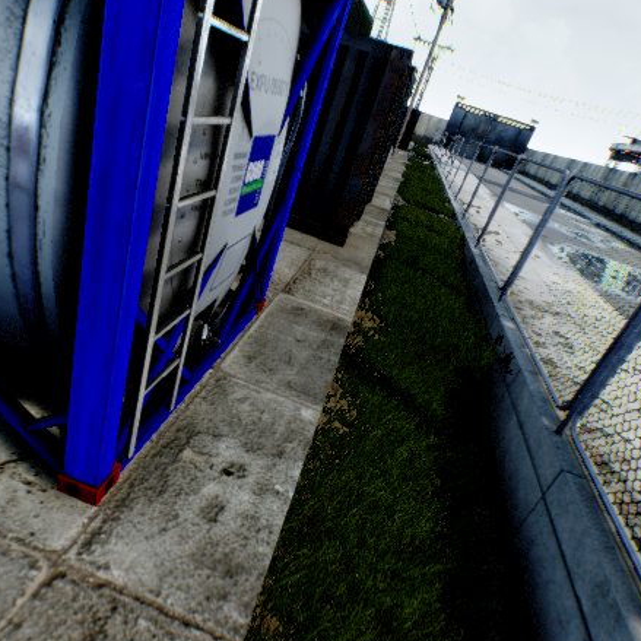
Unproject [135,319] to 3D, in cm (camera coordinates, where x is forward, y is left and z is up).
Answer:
(202, 83, 1)

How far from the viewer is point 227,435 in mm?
3126

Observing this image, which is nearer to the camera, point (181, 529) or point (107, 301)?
point (107, 301)

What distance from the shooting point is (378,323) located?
20.6 feet

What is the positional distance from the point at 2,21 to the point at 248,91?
108 centimetres

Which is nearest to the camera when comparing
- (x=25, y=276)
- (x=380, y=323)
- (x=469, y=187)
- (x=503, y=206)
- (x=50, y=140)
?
(x=50, y=140)

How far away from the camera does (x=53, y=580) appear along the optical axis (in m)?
1.96

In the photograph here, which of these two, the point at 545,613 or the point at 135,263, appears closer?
the point at 135,263

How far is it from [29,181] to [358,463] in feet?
11.4

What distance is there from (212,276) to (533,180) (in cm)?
6569

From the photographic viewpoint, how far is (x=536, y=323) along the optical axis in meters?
7.68

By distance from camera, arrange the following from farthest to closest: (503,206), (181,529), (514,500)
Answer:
(503,206), (514,500), (181,529)

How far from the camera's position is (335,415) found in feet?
15.4

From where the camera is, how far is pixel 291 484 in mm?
2941

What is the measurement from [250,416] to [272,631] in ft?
4.42

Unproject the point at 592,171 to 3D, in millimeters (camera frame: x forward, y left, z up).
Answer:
(43737, -23920, 13165)

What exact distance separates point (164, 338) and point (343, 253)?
17.8 ft

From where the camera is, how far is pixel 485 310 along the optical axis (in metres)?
8.22

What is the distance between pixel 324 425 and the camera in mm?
4542

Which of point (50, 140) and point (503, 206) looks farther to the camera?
point (503, 206)

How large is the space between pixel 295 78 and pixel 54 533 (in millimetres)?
3168

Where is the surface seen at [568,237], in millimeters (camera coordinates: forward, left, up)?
(21090, -10607, 3558)

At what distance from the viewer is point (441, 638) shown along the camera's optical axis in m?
3.13
